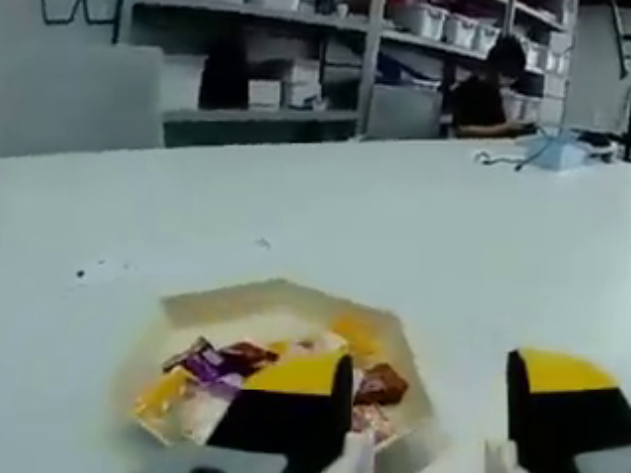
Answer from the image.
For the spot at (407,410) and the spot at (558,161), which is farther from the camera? spot at (558,161)
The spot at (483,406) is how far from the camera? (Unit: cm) 26.4
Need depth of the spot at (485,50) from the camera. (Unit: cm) 294.4
